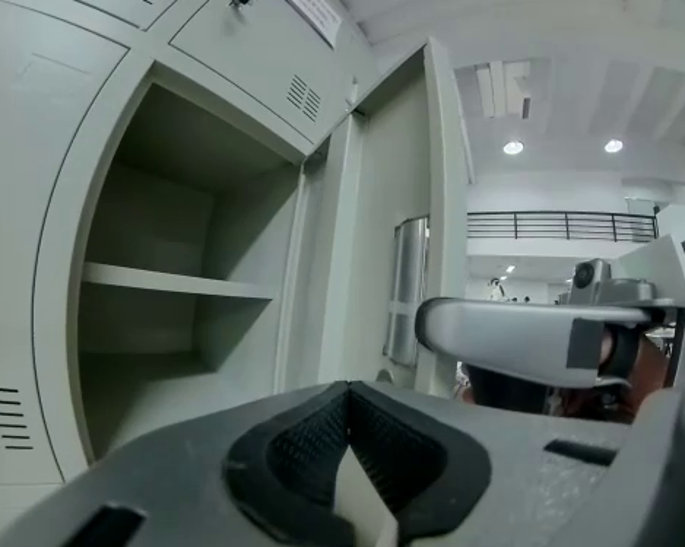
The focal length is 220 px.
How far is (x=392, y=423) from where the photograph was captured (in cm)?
7.2

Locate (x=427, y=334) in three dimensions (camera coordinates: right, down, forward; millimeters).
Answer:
(37, 27, 91)

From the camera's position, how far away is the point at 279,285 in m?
0.344

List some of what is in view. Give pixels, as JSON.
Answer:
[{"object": "white paper label", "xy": [303, 2]}]

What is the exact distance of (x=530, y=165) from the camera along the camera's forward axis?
416.4 cm

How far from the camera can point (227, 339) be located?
422 millimetres

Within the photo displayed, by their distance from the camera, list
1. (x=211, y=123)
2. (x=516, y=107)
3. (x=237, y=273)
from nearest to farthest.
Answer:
(x=211, y=123) → (x=237, y=273) → (x=516, y=107)

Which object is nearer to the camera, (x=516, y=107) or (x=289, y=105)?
(x=289, y=105)

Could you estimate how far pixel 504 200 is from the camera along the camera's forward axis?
494.3cm

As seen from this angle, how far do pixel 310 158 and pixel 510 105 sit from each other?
17.954 ft

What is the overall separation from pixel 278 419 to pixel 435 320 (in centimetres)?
7.2

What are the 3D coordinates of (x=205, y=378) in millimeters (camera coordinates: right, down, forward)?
(-298, 228, 407)

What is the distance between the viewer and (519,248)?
4.645m

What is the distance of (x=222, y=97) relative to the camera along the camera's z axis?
199 mm

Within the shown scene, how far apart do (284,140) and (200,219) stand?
40.0 cm

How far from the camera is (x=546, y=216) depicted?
428.0cm

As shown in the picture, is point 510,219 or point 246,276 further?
point 510,219

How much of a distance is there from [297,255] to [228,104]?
219 millimetres
